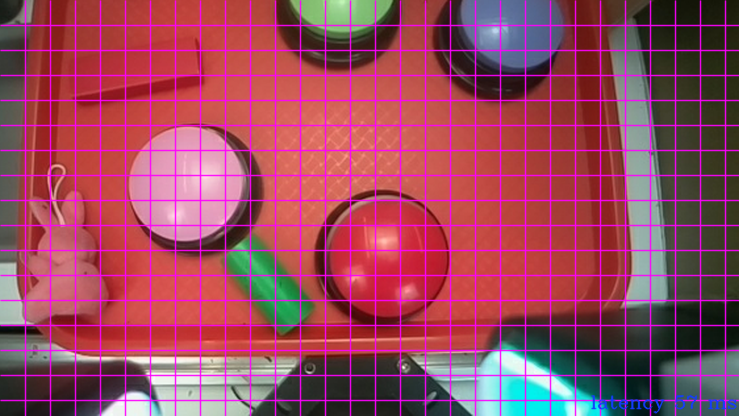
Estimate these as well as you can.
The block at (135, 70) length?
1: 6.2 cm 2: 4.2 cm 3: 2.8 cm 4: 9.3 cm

4: 9.3 cm

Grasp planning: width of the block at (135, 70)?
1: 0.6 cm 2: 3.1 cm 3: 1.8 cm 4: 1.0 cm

2: 3.1 cm

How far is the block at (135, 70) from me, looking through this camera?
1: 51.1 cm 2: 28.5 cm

2: 28.5 cm

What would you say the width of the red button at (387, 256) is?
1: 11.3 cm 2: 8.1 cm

2: 8.1 cm

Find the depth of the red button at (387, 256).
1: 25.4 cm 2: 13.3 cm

1: 25.4 cm

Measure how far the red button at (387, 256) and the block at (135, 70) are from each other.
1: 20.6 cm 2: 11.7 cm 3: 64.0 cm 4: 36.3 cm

1: 20.6 cm

